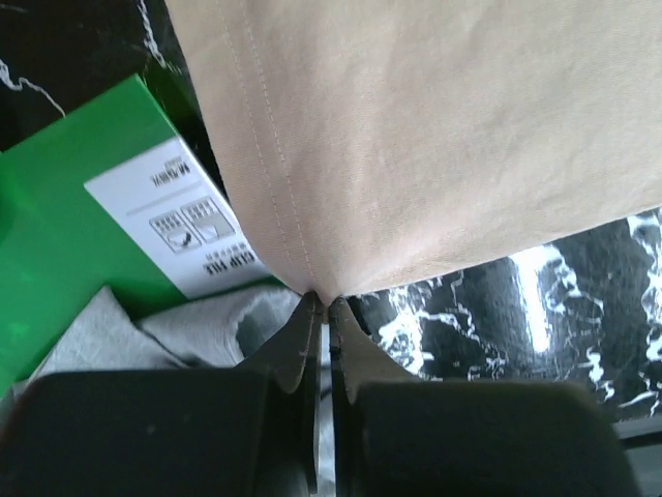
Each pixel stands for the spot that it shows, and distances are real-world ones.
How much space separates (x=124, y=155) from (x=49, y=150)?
33mm

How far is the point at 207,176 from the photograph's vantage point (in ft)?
0.509

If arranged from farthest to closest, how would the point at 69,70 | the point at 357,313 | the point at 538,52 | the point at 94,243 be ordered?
1. the point at 357,313
2. the point at 94,243
3. the point at 69,70
4. the point at 538,52

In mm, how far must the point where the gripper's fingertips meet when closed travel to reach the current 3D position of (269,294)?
38

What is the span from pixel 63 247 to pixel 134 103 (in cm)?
9.1

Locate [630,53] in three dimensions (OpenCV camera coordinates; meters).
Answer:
(0.093, -0.062, 0.125)

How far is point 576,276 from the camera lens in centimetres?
20.2

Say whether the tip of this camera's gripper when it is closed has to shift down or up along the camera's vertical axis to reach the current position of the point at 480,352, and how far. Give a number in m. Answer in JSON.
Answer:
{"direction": "down", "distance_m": 0.040}

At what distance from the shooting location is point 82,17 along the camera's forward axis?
0.444 feet

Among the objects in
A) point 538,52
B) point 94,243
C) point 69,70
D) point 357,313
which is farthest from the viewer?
point 357,313

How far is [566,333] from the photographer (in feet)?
0.747

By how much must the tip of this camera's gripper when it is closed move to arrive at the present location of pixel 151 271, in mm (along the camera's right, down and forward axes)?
(-84, -10, 41)

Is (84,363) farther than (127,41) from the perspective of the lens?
Yes

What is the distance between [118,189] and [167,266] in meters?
0.041

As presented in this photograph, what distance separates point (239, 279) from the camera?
18.6 cm

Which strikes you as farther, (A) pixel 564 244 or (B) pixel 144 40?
(A) pixel 564 244

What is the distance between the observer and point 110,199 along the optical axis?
0.166m

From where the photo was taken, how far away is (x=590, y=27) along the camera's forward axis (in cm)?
12.3

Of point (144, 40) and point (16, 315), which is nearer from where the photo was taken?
point (144, 40)

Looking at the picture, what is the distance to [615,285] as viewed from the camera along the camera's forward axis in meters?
0.205

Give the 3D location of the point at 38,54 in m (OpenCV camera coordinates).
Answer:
(-0.105, -0.071, 0.143)

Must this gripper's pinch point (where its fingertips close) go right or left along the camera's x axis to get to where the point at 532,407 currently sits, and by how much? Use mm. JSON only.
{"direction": "right", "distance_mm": 18}

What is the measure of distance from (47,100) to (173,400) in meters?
0.169

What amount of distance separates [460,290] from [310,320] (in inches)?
4.72

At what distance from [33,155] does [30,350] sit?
0.452 feet

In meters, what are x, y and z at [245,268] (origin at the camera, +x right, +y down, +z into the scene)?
(-0.039, 0.007, 0.182)

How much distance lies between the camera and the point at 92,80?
5.82 inches
